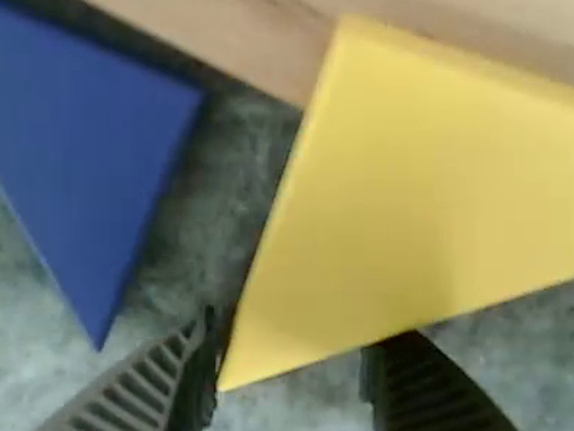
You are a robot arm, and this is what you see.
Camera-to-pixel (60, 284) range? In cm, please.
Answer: 10.3cm
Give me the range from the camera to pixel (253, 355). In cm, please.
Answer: 10.7cm
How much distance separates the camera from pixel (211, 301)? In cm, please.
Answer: 11.5cm
